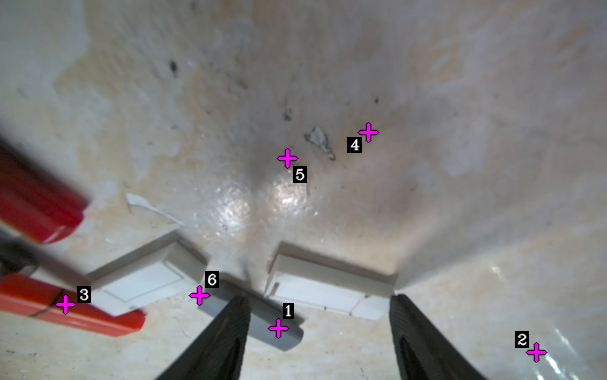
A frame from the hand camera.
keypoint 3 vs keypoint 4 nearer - keypoint 4
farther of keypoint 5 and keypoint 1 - keypoint 1
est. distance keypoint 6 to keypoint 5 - 8.5 centimeters
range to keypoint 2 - 13.1 centimeters
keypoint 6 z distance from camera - 10.5 centimeters
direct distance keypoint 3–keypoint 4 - 14.0 centimeters
